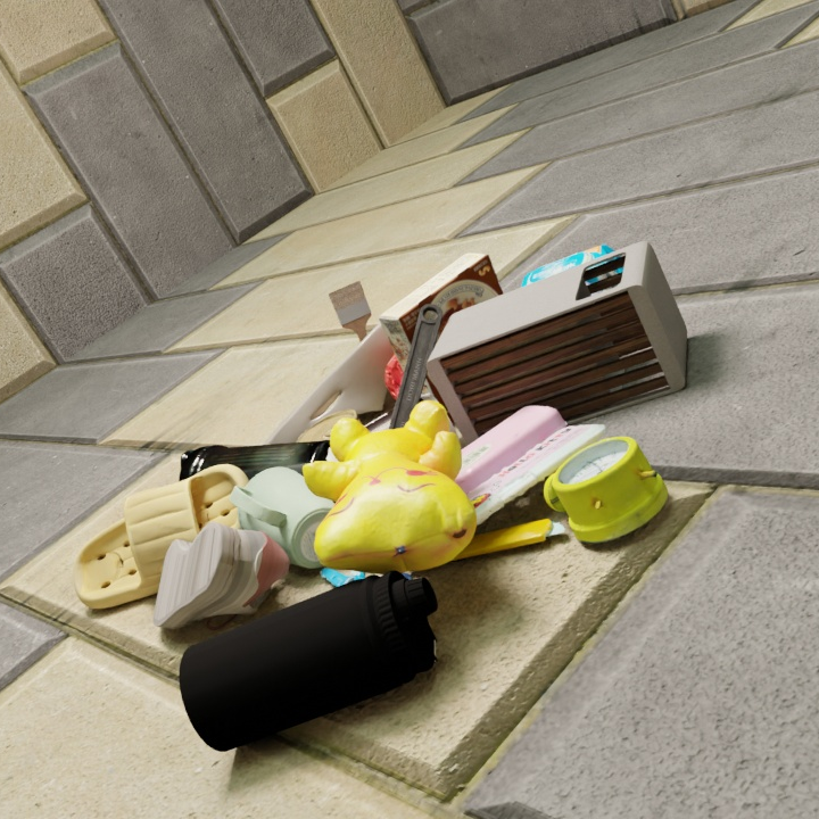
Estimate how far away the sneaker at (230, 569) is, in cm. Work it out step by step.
Opposite edges: (157, 591), (289, 562)
Real size across the line of sight ≈ 13.2 cm
Apparent size = √((289 − 157)² + (591 − 562)²) = 135 px
Focal length ≈ 1040 px
Distance = focal length × real size ÷ apparent size = 1040 × 13.2 ÷ 135 = 101.7 cm
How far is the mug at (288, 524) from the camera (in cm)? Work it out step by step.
Opposite edges: (230, 499), (319, 563)
Real size across the line of sight ≈ 10.8 cm
Apparent size = √((319 − 230)² + (563 − 499)²) = 110 px
Distance = focal length × real size ÷ apparent size = 1040 × 10.8 ÷ 110 = 102.1 cm
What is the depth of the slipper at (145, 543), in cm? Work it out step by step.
Opposite edges: (80, 599), (236, 466)
Real size across the line of sight ≈ 22.4 cm
Apparent size = √((236 − 80)² + (599 − 466)²) = 205 px
Distance = focal length × real size ÷ apparent size = 1040 × 22.4 ÷ 205 = 113.6 cm
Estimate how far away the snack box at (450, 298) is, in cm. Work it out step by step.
Opposite edges: (385, 381), (495, 272)
Real size across the line of sight ≈ 17.5 cm
Apparent size = √((495 − 385)² + (381 − 272)²) = 155 px
Distance = focal length × real size ÷ apparent size = 1040 × 17.5 ÷ 155 = 117.4 cm
